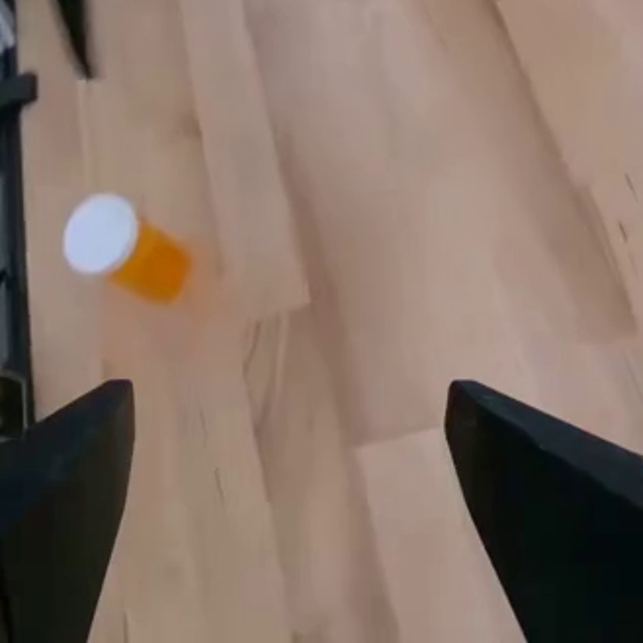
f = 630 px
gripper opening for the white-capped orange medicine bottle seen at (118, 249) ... 38 millimetres
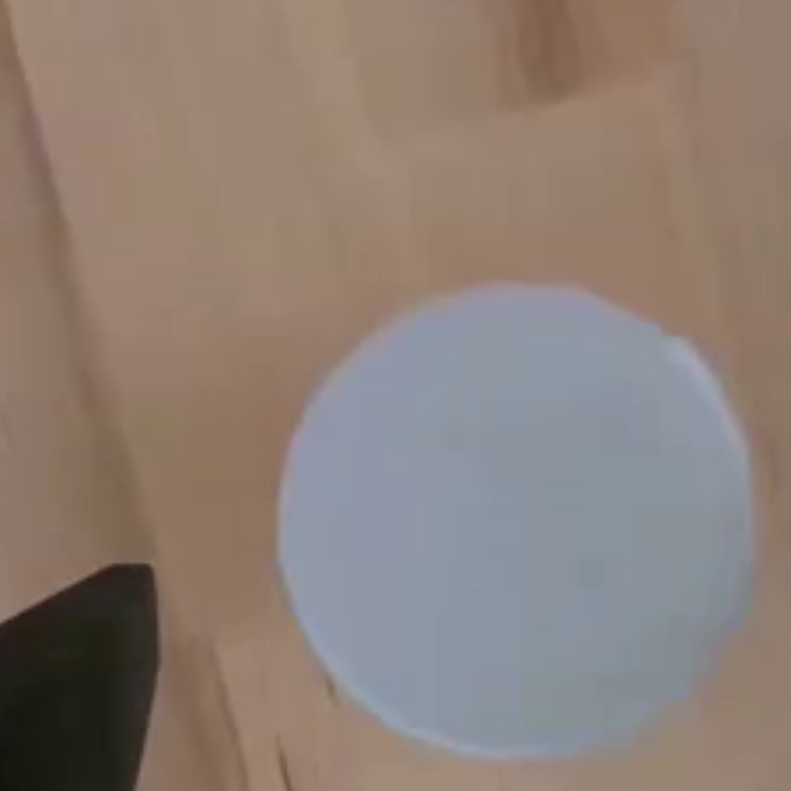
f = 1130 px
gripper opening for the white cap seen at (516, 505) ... 43 millimetres
